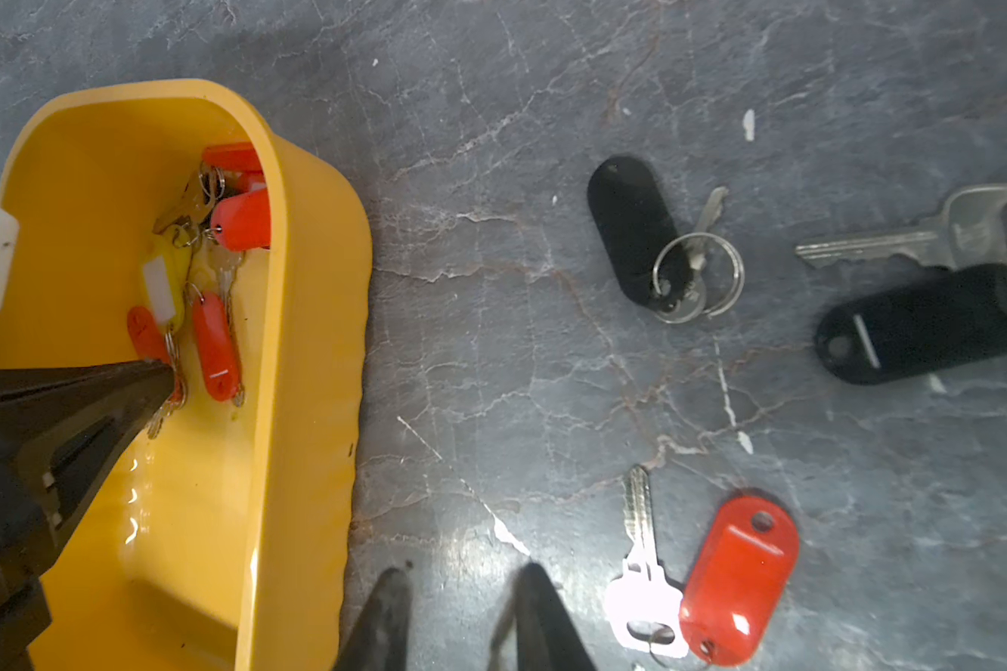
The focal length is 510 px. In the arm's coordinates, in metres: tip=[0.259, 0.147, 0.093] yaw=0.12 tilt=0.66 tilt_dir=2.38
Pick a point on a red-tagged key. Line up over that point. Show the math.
Red-tagged key: at (751, 545)
Where the gripper would land: (578, 453)
Error right in the picture ≈ 0.052 m
Error up in the picture ≈ -0.017 m
Picture right, in the arm's axes = (cos(yaw), sin(yaw)) = (cos(0.12), sin(0.12)) = (0.993, 0.120)
Picture up, in the arm's axes = (-sin(yaw), cos(yaw)) = (-0.120, 0.993)
Move = error right * picture right + error up * picture up = 0.052 * (0.993, 0.120) + (-0.017) * (-0.120, 0.993) = (0.054, -0.011) m
Target = tip + move = (0.259, 0.147) + (0.054, -0.011) = (0.313, 0.136) m
Length of the move = sqrt(0.054^2 + (-0.011)^2) = 0.055 m
Already lined up (within 0.02 m)? 0.055 >= 0.02, so no
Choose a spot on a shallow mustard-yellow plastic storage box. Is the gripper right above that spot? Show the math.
Shallow mustard-yellow plastic storage box: at (192, 586)
Where the gripper would land: (578, 453)
Error right in the picture ≈ -0.187 m
Error up in the picture ≈ -0.083 m
Picture right, in the arm's axes = (cos(yaw), sin(yaw)) = (cos(0.12), sin(0.12)) = (0.993, 0.120)
Picture up, in the arm's axes = (-sin(yaw), cos(yaw)) = (-0.120, 0.993)
Move = error right * picture right + error up * picture up = -0.187 * (0.993, 0.120) + (-0.083) * (-0.120, 0.993) = (-0.176, -0.105) m
Target = tip + move = (0.259, 0.147) + (-0.176, -0.105) = (0.083, 0.042) m
Length of the move = sqrt((-0.176)^2 + (-0.105)^2) = 0.205 m
Lined up (within 0.02 m)? 0.205 >= 0.02, so no
